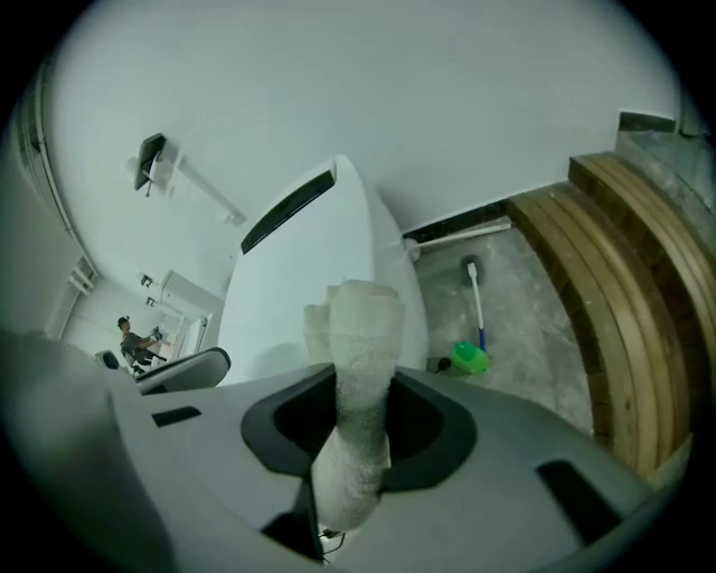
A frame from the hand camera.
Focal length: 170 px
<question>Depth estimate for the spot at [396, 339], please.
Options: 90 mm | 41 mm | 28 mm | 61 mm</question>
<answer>90 mm</answer>
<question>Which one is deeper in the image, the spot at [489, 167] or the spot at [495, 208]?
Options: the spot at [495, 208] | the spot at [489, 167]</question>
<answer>the spot at [495, 208]</answer>
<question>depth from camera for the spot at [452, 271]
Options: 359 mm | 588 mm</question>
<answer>588 mm</answer>
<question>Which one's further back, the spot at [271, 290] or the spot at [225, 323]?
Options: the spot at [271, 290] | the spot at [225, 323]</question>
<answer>the spot at [225, 323]</answer>
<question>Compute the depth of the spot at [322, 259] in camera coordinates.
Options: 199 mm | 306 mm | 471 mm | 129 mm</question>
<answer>199 mm</answer>
